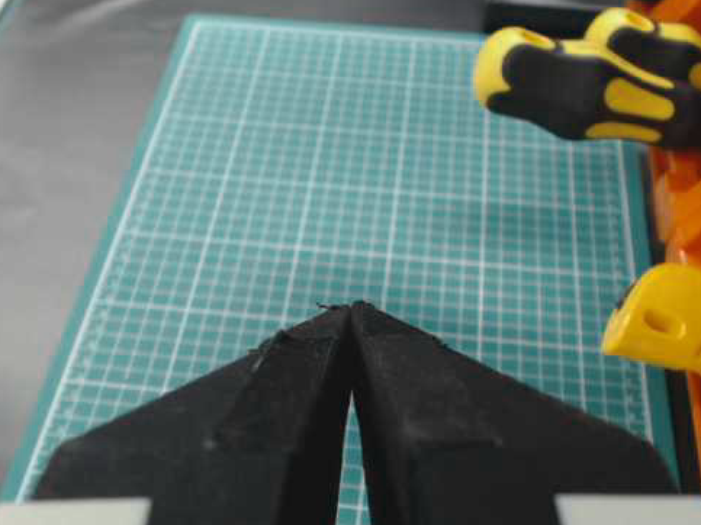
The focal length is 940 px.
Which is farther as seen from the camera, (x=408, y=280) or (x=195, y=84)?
(x=195, y=84)

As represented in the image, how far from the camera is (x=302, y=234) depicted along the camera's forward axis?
19.22 inches

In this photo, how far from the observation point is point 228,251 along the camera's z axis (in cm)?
48.0

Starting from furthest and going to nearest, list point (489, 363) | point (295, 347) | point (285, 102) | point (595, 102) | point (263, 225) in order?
point (285, 102), point (263, 225), point (489, 363), point (595, 102), point (295, 347)

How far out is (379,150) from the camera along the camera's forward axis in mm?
533

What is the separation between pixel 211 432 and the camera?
85mm

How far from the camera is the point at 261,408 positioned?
0.307ft

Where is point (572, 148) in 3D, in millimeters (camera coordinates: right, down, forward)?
(126, -64, 539)

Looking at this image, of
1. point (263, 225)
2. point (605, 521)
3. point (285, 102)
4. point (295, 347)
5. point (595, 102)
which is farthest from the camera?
point (285, 102)

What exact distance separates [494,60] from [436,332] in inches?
7.06

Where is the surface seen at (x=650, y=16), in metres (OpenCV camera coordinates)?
(0.115, -0.094, 0.366)

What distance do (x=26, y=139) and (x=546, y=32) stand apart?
327mm

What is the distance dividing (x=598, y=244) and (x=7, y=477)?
0.306m

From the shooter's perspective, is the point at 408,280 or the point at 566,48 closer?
the point at 566,48

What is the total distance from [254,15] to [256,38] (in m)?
0.027

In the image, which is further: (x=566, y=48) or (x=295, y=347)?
(x=566, y=48)

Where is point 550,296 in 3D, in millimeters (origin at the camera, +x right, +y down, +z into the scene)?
(98, 17, 465)

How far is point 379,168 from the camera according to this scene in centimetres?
52.3

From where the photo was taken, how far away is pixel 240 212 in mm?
498

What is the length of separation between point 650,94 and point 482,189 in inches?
8.45

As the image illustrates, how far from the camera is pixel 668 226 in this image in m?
0.303

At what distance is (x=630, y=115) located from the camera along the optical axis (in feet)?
0.989

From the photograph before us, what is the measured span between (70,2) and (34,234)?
0.693ft
